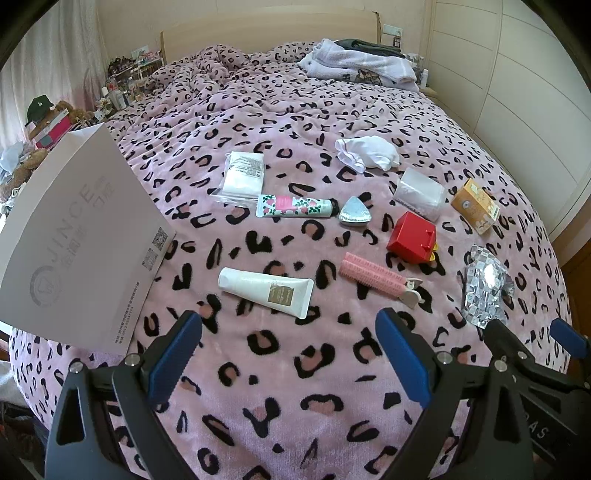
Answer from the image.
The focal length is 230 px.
The spot at pixel (380, 155) — depth?
Around 333 mm.
The spot at pixel (345, 180) — depth?
Around 342 mm.
The spot at pixel (237, 100) — depth?
Around 537 mm.
The spot at pixel (265, 219) — depth?
Around 308 mm.
The spot at pixel (431, 180) — depth?
Around 302 mm.
The spot at pixel (99, 203) — depth?
Around 160 mm.
Along the viewing direction, how far away is the spot at pixel (222, 293)?
Around 265 mm.
